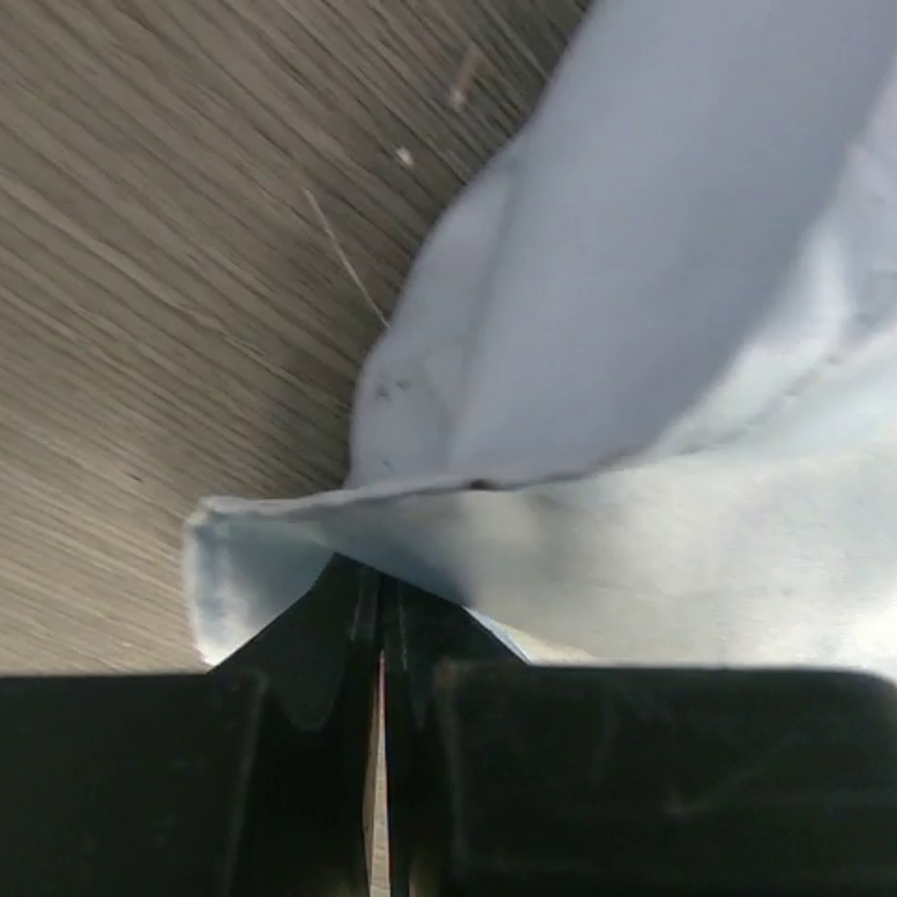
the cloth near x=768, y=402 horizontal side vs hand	Right
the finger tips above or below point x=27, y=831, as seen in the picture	Above
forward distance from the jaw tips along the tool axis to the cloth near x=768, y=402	2.9 centimeters
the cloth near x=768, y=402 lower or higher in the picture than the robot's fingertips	Higher
